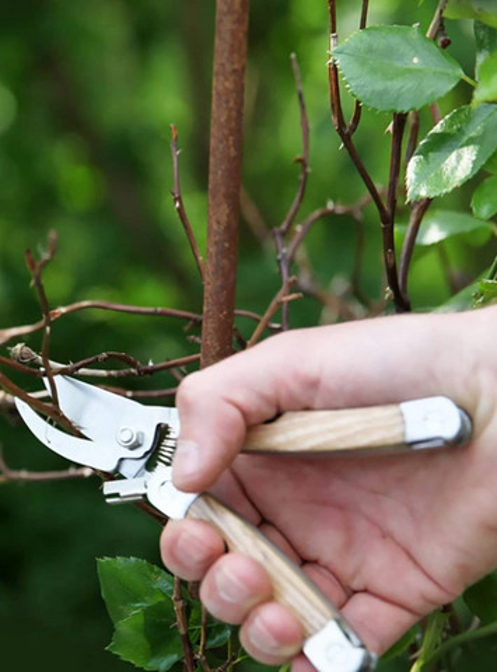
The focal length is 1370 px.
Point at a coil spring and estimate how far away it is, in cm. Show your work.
Pixel: (167, 447)
Edge pixels: (164, 465), (171, 427)
Span in pixels = sqrt((171 - 164)^2 + (465 - 427)^2) = 39 px
True span ≈ 1.3 cm
Distance from the camera = focal length * true span / span in pixels = 1370 * 1.3 / 39 = 45.7 cm
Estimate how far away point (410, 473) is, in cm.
46.2
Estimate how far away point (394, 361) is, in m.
0.443
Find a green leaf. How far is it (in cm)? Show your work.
Pixel: (395, 67)
Edge pixels: (332, 56), (459, 79)
Span in pixels = sqrt((459 - 332)^2 + (79 - 56)^2) = 129 px
True span ≈ 4.0 cm
Distance from the camera = focal length * true span / span in pixels = 1370 * 4.0 / 129 = 42.5 cm
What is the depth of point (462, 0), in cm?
43.1
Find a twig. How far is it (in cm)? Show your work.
Pixel: (298, 193)
Edge pixels: (284, 328), (293, 53)
Span in pixels = sqrt((293 - 284)^2 + (328 - 53)^2) = 275 px
True span ≈ 11.1 cm
Distance from the camera = focal length * true span / span in pixels = 1370 * 11.1 / 275 = 55.3 cm
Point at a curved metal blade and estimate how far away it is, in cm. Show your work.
Pixel: (102, 409)
Edge pixels: (46, 388), (168, 420)
Span in pixels = sqrt((168 - 46)^2 + (420 - 388)^2) = 126 px
True span ≈ 4.3 cm
Distance from the camera = focal length * true span / span in pixels = 1370 * 4.3 / 126 = 46.8 cm
